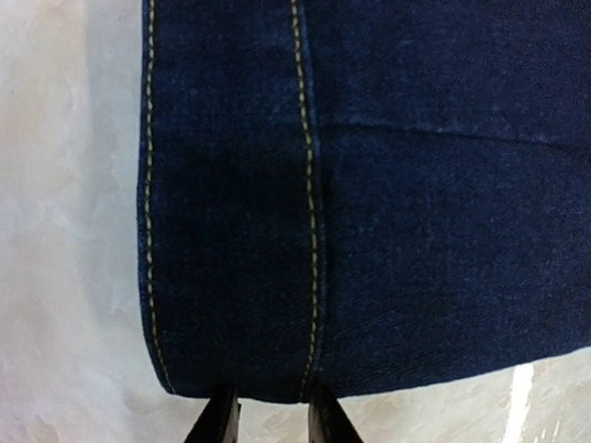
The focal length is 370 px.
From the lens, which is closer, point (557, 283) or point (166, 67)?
point (166, 67)

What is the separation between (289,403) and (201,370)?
0.119 feet

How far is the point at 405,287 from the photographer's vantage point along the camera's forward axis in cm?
12.9

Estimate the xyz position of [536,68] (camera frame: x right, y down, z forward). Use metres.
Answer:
(0.105, -0.064, 0.129)

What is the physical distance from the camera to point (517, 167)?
0.132 m

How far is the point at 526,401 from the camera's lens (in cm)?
14.3

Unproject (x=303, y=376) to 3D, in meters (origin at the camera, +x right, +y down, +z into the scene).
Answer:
(0.003, 0.056, 0.128)

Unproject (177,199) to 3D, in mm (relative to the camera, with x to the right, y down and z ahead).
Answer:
(-40, -7, 121)

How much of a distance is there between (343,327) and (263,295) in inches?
1.21

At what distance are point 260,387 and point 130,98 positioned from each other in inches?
4.50

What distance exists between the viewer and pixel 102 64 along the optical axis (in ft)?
0.381

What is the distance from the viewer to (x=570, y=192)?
135 mm

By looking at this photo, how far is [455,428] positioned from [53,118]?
0.696 feet

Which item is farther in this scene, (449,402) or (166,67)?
(449,402)

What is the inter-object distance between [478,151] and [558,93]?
0.055 metres

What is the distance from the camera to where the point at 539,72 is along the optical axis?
0.423 feet

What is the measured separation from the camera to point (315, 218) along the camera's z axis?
4.93 inches

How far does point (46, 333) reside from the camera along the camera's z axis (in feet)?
0.413

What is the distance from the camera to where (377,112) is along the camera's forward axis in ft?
0.414
